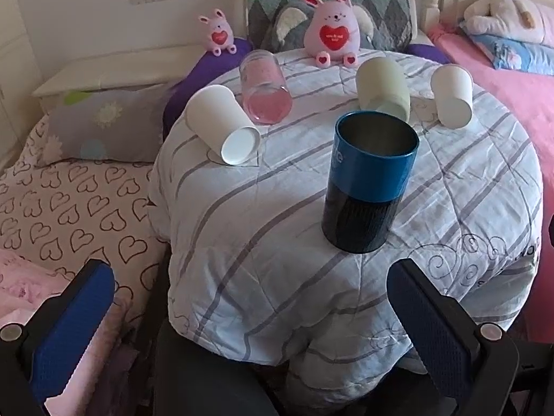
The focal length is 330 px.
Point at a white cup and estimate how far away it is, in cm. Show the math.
Position in the image: (215, 114)
Opposite edges: (194, 94), (253, 153)
Size in the image = √((253 − 194)² + (153 − 94)²) = 83 px
True size ≈ 10.2 cm
Depth = focal length × true size / size in the image = 330 × 10.2 / 83 = 40.6 cm
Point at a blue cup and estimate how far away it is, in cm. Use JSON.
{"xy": [384, 144], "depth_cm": 25.1}
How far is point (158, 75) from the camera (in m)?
1.314
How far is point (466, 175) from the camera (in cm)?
32.6
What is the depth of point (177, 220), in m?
0.391
